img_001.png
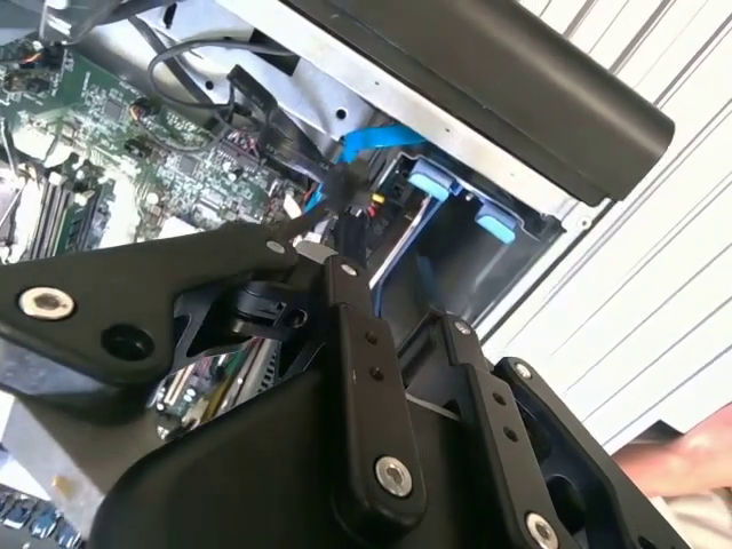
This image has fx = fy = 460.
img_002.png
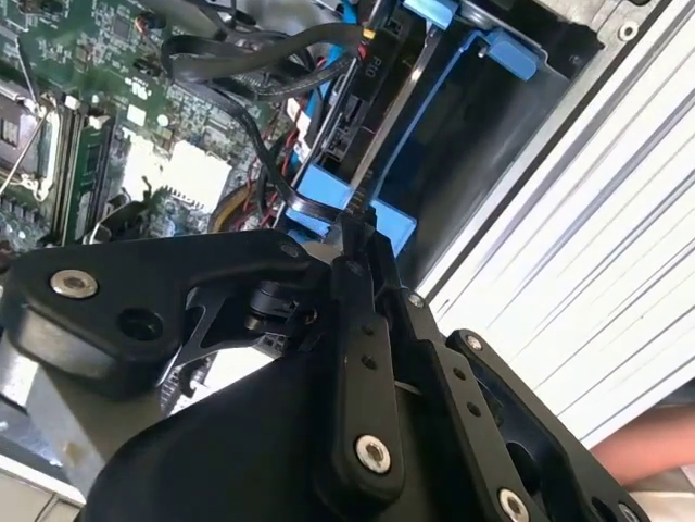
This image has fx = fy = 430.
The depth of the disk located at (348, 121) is 167mm.
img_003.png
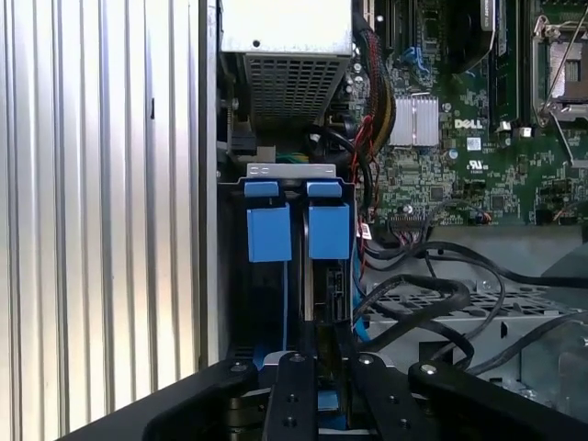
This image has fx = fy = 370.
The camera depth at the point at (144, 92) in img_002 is 312mm.
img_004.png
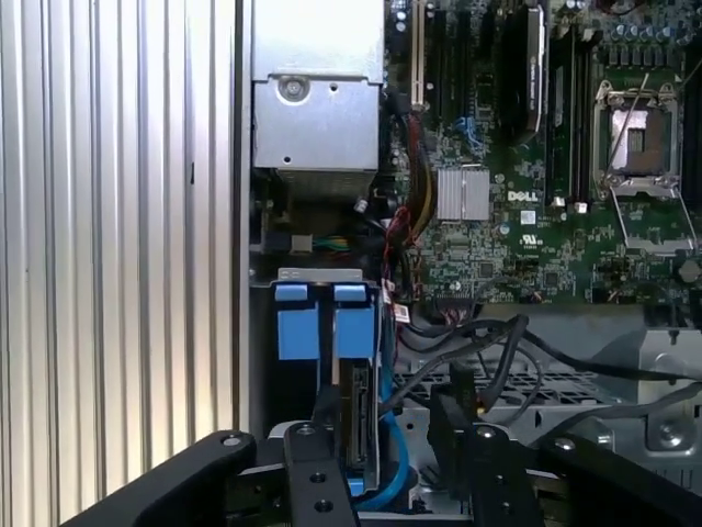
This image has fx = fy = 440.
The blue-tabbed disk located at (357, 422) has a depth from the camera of 236mm.
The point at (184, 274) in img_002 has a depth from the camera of 87mm.
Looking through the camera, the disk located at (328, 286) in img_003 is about 185mm away.
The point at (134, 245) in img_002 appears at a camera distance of 88mm.
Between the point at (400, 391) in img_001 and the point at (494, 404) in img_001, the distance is 22mm.
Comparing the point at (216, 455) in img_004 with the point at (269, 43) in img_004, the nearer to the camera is the point at (216, 455) in img_004.
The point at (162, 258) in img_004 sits 375mm from the camera.
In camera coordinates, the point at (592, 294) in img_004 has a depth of 380mm.
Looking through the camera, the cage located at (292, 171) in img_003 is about 179mm away.
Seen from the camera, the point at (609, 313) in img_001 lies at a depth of 371mm.
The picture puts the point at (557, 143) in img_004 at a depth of 356mm.
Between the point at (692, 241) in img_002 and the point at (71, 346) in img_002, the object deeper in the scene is the point at (692, 241) in img_002.
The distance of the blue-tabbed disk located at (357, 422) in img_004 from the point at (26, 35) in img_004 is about 413mm.
